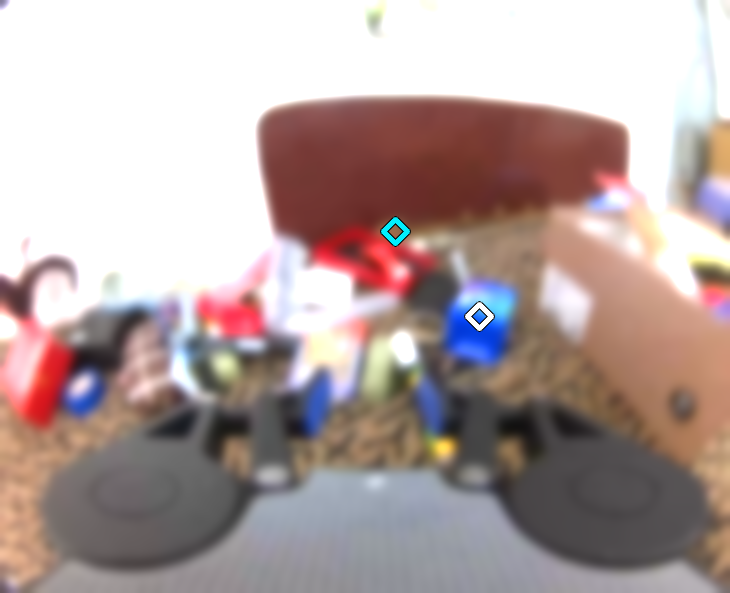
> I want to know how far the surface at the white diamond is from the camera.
261 mm
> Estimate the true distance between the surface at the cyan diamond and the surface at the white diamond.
263 mm
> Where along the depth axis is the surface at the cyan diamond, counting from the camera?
494 mm
